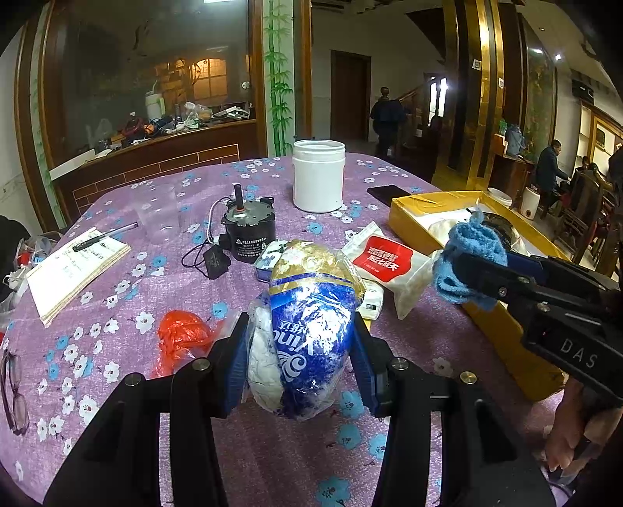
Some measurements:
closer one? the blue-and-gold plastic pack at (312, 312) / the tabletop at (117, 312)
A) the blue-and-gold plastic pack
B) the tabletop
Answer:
A
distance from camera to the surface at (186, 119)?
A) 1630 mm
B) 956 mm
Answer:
B
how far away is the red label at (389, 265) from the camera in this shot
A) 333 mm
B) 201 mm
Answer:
B
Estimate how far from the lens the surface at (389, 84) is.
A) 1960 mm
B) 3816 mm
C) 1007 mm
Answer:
B
